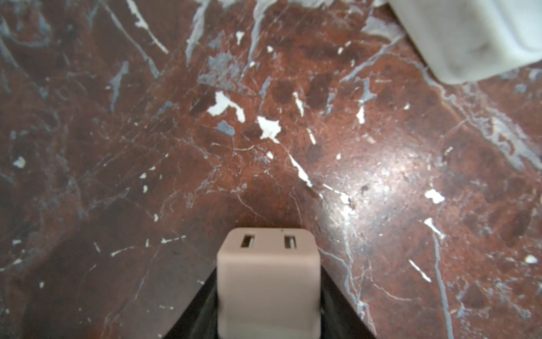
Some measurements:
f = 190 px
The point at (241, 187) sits 92 mm from the camera.
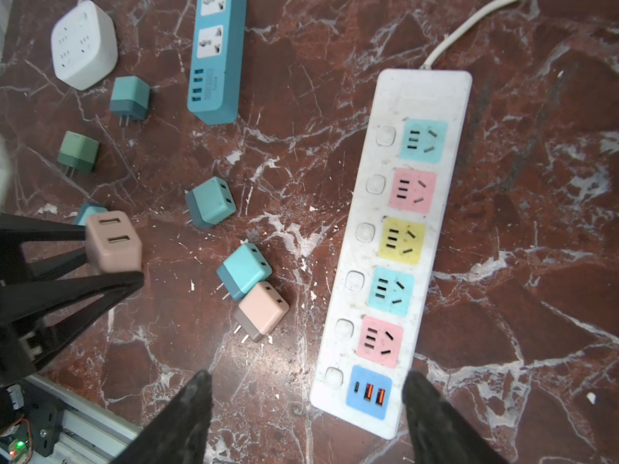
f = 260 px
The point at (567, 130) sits 229 mm from the camera.
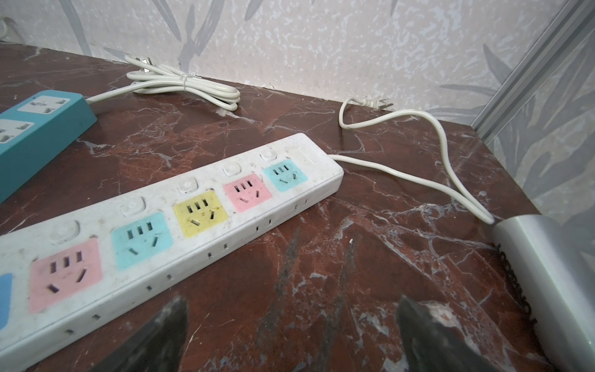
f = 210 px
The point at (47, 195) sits 199 mm from the camera.
